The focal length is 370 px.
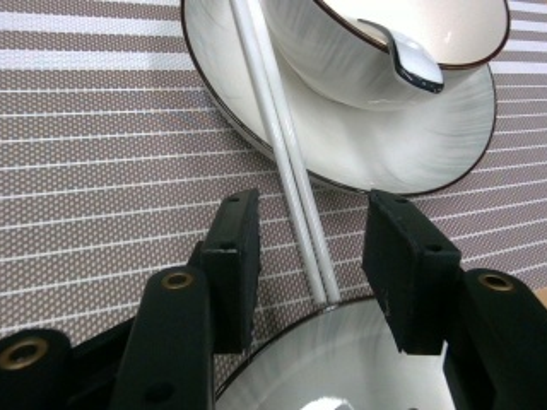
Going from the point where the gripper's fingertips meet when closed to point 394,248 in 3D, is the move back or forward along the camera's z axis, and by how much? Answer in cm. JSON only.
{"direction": "back", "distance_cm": 2.7}

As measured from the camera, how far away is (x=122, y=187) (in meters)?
0.16

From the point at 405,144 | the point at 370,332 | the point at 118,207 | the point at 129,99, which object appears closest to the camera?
the point at 370,332

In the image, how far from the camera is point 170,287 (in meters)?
0.07

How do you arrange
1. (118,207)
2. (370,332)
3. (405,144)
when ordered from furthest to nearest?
(405,144)
(118,207)
(370,332)

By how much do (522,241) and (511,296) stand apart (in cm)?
18.7

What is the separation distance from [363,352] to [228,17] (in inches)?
7.00

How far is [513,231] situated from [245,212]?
19.9cm

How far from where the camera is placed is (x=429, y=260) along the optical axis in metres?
0.07

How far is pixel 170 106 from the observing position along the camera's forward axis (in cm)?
18.4

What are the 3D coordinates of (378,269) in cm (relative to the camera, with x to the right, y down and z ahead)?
(2.7, 1.6, 9.5)

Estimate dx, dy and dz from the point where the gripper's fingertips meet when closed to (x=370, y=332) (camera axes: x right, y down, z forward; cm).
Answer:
(2.1, 3.4, 0.4)

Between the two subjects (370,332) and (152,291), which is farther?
(370,332)

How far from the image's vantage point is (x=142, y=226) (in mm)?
158

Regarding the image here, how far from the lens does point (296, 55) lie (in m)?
0.16

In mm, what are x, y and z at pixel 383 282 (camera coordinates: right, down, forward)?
(27, 19, 91)

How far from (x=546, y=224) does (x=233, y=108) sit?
207 millimetres

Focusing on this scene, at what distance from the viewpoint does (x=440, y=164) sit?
19.4cm

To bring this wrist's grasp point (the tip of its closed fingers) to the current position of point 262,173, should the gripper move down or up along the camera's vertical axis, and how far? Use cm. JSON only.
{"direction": "up", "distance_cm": 2.2}

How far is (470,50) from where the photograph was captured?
16.5cm

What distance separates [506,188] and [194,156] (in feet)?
0.64

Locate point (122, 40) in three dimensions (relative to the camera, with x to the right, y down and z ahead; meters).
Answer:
(-0.077, -0.085, 0.190)

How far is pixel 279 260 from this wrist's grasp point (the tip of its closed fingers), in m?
0.06

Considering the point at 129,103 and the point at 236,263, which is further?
the point at 129,103

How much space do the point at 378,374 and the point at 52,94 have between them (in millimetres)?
179

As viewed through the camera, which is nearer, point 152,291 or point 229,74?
point 152,291

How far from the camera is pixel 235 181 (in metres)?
0.18
